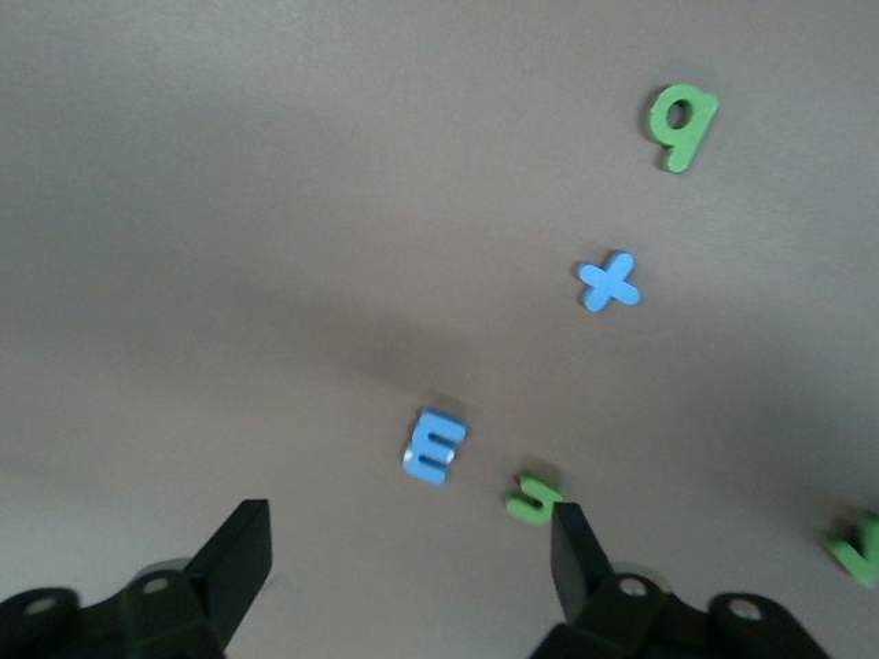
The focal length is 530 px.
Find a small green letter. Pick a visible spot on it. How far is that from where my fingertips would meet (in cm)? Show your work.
Where the fingertips would meet: at (410, 536), depth ≈ 16.4 cm
Small green letter: at (697, 103), depth ≈ 21.6 cm
Forward = object depth − fingertip depth = 21.6 − 16.4 = 5.2 cm
Right of the fingertips ≈ 11.4 cm
Down from the fingertips ≈ -15.7 cm
Straight-line distance = √(forward² + right² + down²) = √(5.2² + 11.4² + (-15.7)²) = 20.1 cm
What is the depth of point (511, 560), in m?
0.296
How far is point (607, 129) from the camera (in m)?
0.228
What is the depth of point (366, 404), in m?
0.275
